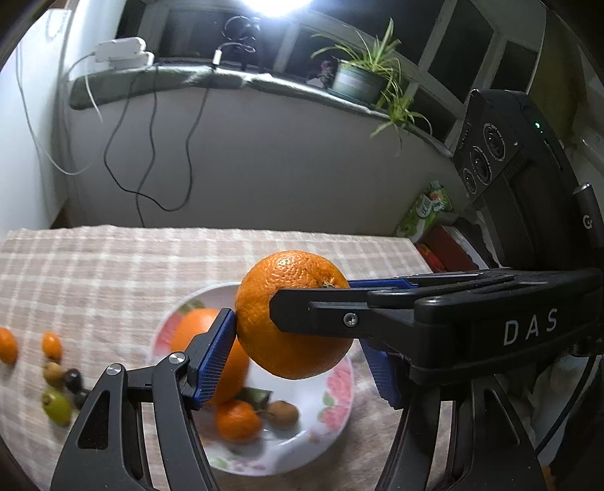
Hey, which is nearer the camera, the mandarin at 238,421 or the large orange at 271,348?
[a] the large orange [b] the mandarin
a
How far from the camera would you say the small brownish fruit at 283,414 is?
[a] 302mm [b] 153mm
b
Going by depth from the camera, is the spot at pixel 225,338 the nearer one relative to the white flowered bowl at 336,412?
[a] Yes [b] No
a
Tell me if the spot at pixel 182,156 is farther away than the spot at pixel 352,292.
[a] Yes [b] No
a
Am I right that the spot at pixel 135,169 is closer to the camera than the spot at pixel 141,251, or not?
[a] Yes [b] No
b
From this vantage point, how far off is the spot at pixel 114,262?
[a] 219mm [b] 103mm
a
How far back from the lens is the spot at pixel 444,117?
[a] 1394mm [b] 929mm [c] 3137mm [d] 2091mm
a
